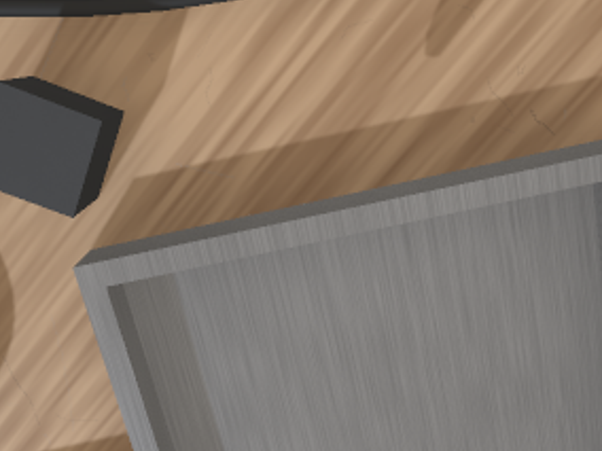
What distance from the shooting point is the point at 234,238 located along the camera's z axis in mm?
197

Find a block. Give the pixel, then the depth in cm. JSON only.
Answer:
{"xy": [47, 145], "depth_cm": 18.4}

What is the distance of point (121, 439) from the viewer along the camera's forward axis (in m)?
0.23

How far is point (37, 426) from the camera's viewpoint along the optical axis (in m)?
0.23

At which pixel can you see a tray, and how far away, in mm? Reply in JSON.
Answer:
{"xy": [401, 443], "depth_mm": 227}

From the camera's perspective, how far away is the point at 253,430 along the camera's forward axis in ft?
0.74

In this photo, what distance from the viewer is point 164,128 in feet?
0.68

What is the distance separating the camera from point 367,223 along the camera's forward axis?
196 millimetres

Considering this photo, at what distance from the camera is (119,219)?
214 millimetres

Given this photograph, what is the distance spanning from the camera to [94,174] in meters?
0.20
